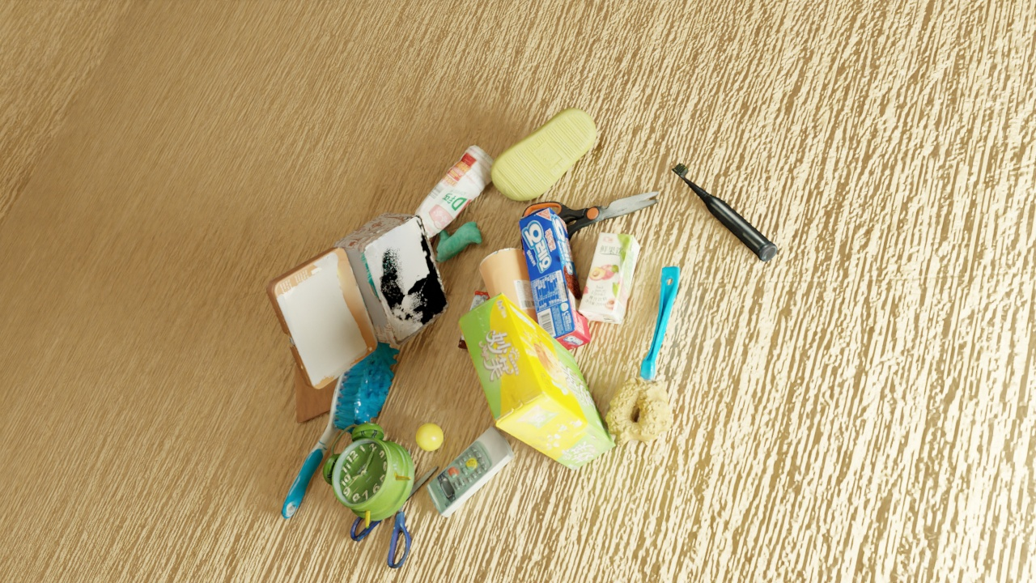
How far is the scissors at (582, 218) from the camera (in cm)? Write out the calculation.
Edges: (522, 214), (657, 201)
Actual size across the line of sight ≈ 20.4 cm
Apparent size = √((657 - 522)² + (214 - 201)²) = 136 px
Focal length ≈ 740 px
Depth = focal length × actual size / apparent size = 740 × 20.4 / 136 = 111.0 cm
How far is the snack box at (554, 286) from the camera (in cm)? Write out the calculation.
Edges: (536, 209), (568, 348)
Actual size across the line of sight ≈ 20.5 cm
Apparent size = √((568 - 536)² + (348 - 209)²) = 143 px
Depth = focal length × actual size / apparent size = 740 × 20.5 / 143 = 106.1 cm
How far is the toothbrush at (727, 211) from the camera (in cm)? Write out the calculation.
Edges: (673, 169), (773, 257)
Actual size across the line of sight ≈ 18.0 cm
Apparent size = √((773 - 673)² + (257 - 169)²) = 133 px
Depth = focal length × actual size / apparent size = 740 × 18.0 / 133 = 100.2 cm
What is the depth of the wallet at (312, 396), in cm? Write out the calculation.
Edges: (297, 364), (297, 422)
Actual size across the line of sight ≈ 9.9 cm
Apparent size = 422 - 364 = 58 px
Depth = focal length × actual size / apparent size = 740 × 9.9 / 58 = 126.3 cm
